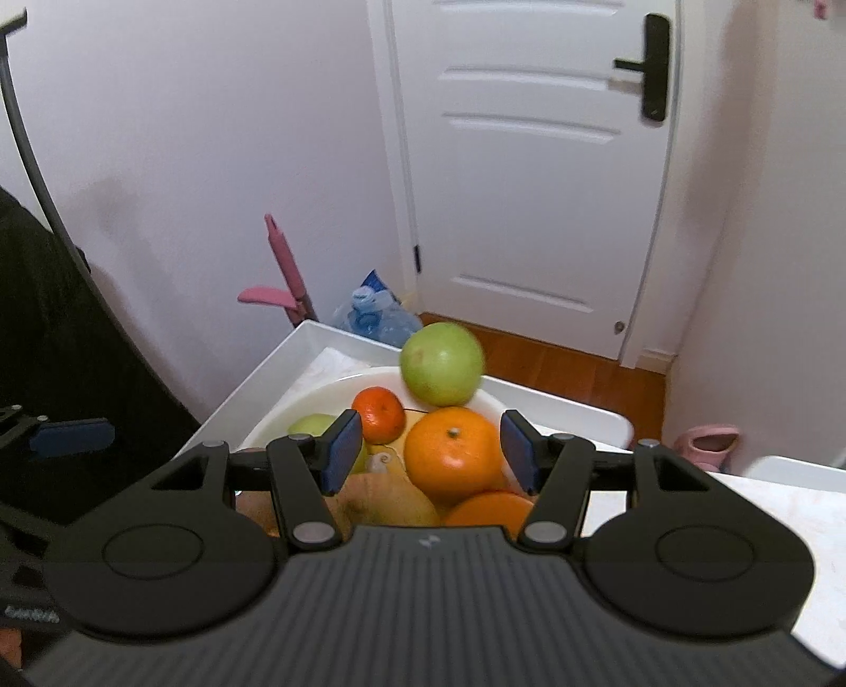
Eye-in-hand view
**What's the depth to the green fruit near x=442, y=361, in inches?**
9.1 in.

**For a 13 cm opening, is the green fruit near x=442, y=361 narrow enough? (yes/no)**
Yes.

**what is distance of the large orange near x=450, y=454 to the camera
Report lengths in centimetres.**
20.9 cm.

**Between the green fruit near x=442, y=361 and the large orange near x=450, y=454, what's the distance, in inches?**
2.2 in.

